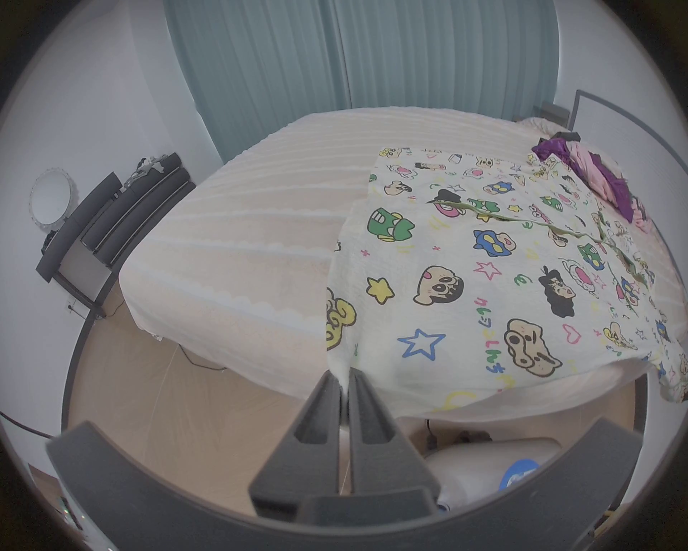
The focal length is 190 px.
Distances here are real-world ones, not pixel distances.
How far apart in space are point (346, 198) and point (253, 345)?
0.738 ft

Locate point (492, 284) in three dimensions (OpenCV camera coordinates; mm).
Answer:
(118, 7, 122)

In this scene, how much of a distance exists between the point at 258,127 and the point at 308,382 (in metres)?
2.064

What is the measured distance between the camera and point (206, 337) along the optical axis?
0.189m

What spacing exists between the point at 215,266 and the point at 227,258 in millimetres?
19

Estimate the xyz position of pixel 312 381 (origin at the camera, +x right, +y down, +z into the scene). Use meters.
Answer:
(-0.027, 0.093, 0.148)

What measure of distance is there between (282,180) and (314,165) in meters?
0.077

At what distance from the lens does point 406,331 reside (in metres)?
0.111

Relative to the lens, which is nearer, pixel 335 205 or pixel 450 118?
pixel 335 205

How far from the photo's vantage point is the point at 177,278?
0.217 meters

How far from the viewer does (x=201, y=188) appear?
0.459 m

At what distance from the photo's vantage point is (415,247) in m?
0.158

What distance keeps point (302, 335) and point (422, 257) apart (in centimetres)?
12.1

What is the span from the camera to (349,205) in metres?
0.248

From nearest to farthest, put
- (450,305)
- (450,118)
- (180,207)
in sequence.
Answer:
(450,305), (180,207), (450,118)

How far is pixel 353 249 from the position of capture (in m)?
0.153

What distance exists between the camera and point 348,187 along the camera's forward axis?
28.1 centimetres

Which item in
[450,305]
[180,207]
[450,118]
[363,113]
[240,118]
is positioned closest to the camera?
[450,305]

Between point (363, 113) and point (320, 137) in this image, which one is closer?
point (320, 137)

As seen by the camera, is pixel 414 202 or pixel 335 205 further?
pixel 335 205

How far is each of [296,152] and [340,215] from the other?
37.5cm

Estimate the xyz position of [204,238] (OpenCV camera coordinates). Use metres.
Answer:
(-0.234, -0.063, 0.265)

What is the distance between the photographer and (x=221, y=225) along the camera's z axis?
27.7 centimetres
